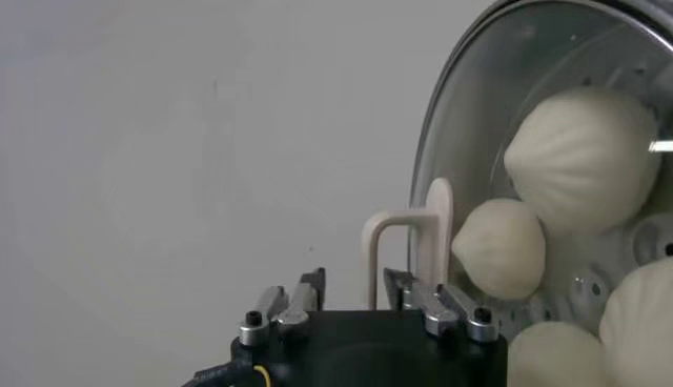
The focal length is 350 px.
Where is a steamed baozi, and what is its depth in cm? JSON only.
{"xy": [498, 242], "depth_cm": 24.1}
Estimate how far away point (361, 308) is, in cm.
50.8
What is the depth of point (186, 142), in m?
0.47
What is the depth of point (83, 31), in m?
0.46
